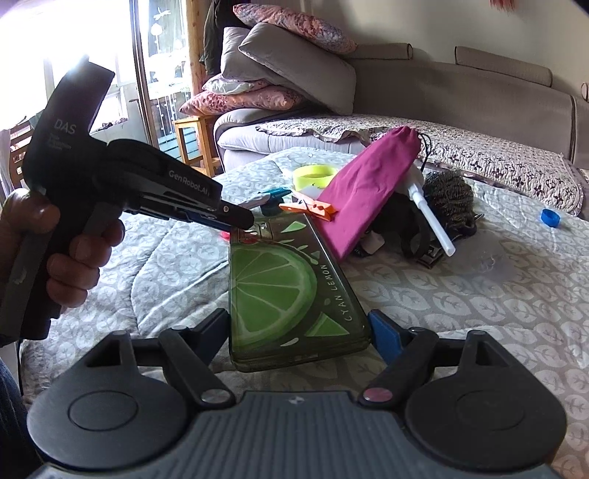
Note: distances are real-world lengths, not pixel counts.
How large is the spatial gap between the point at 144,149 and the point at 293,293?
0.101 m

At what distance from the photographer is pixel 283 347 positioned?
10.8 cm

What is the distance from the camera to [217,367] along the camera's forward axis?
0.125 m

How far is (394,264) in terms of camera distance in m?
0.187

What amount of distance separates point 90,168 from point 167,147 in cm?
177.2

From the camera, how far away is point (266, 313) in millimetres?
120

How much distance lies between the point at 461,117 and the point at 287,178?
110.4 cm

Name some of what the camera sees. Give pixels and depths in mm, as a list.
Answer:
- quilt (459, 294): 156 mm
- scouring ball (447, 200): 191 mm

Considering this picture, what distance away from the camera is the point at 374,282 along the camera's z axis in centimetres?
17.4

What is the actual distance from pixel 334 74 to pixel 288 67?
247 mm

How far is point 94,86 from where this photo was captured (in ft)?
0.316

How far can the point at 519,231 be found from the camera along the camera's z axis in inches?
8.24

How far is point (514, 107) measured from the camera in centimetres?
79.0

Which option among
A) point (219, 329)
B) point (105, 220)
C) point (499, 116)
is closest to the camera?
point (219, 329)

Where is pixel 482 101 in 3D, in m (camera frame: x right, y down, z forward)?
(0.814, -0.673, 0.879)

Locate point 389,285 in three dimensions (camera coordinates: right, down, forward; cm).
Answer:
(5.9, 2.2, 17.1)

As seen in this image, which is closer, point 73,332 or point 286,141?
point 73,332
